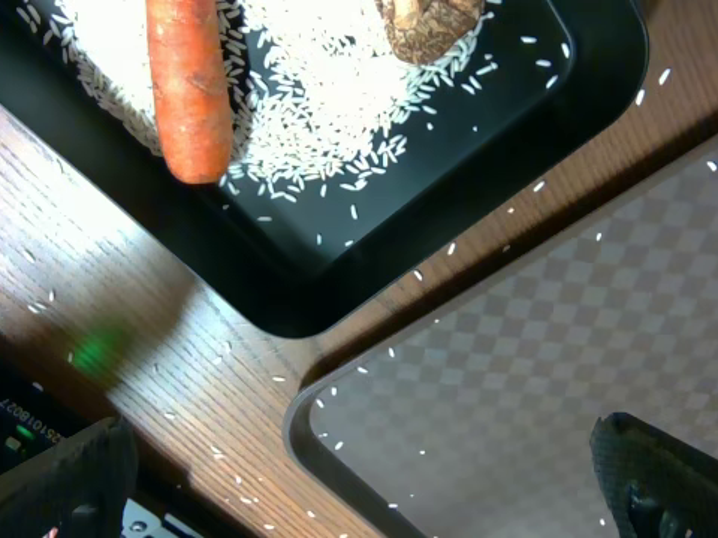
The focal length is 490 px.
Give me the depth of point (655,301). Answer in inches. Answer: 10 in.
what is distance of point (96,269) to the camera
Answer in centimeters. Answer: 25 cm.
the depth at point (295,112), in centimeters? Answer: 21 cm.
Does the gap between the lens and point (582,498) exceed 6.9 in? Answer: Yes.
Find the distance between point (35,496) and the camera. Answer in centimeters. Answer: 7 cm.
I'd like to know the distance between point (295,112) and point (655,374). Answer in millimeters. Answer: 246 mm.
